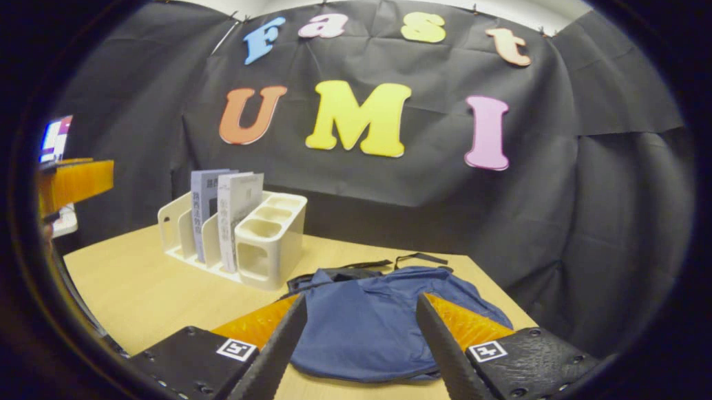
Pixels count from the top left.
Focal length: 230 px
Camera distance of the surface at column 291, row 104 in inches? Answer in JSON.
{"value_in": 32.6}
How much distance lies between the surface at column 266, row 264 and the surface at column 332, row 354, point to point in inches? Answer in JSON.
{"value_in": 9.9}
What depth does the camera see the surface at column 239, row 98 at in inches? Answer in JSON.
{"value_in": 34.5}
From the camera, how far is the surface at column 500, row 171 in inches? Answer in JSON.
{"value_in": 25.7}
